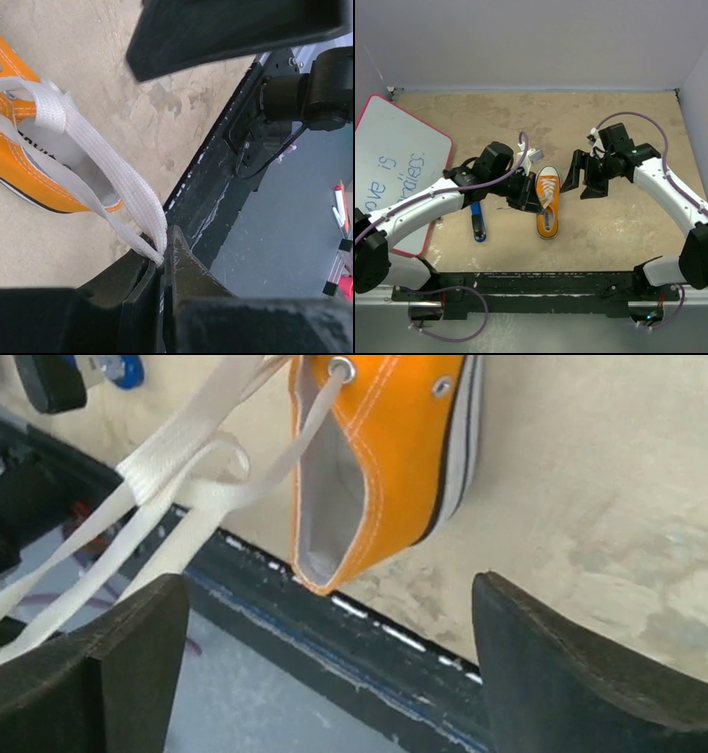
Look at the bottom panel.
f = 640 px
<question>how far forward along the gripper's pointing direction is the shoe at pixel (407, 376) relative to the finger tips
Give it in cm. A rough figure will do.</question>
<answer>roughly 7cm</answer>
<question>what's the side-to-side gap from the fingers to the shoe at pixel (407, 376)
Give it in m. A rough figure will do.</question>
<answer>0.02m right</answer>
